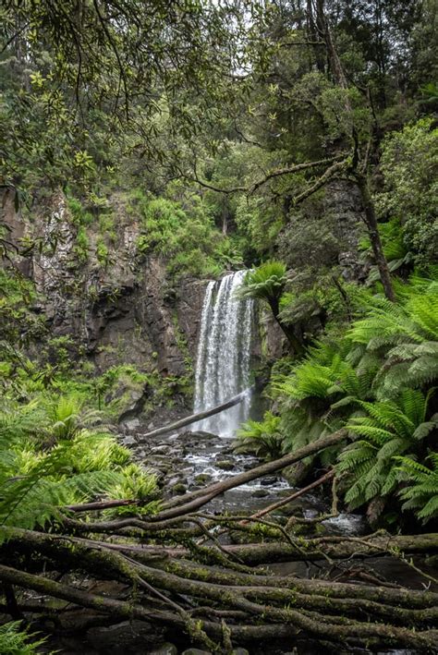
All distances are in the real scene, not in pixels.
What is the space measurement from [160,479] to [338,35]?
1281cm

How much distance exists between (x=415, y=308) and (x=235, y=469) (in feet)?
19.4

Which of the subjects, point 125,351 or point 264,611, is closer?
point 264,611

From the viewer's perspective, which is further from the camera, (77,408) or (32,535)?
(77,408)

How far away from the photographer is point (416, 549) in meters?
2.93

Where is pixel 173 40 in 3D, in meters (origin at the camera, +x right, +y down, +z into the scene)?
(-0.38, -2.36, 3.26)

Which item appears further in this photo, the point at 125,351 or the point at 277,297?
the point at 125,351

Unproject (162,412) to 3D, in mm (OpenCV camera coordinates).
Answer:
(-2517, 3766, 17578)

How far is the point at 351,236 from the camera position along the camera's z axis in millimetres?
9016

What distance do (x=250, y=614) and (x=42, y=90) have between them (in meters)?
4.07

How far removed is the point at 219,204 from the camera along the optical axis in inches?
973

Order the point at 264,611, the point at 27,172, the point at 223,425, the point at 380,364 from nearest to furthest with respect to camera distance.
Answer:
the point at 264,611
the point at 27,172
the point at 380,364
the point at 223,425

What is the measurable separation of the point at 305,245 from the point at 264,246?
323 inches

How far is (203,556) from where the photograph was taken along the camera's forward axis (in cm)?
238

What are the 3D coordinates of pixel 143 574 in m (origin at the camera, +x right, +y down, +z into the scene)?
(-0.39, 1.29, 2.07)

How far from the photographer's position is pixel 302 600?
2086 millimetres

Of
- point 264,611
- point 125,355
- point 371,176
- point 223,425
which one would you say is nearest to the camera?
point 264,611

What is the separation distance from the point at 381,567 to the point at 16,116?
4885 millimetres

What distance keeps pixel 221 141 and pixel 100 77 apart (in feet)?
4.37

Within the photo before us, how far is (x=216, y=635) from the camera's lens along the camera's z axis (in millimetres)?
1959

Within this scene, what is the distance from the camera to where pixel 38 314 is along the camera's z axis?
18.4 metres

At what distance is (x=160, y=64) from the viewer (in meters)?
3.31

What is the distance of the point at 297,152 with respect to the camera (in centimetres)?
1066
